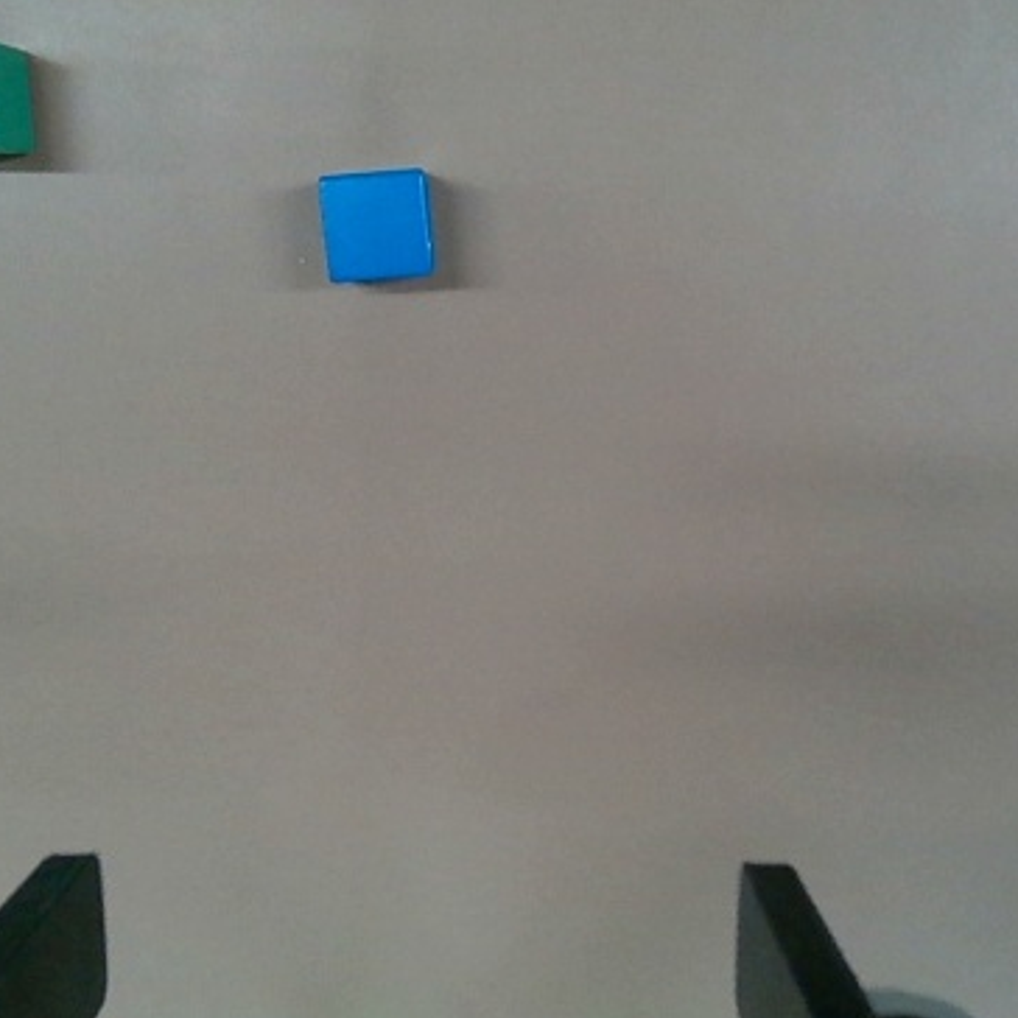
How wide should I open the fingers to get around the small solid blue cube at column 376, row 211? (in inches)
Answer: 1.9 in
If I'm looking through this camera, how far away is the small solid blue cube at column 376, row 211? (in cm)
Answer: 50.8 cm
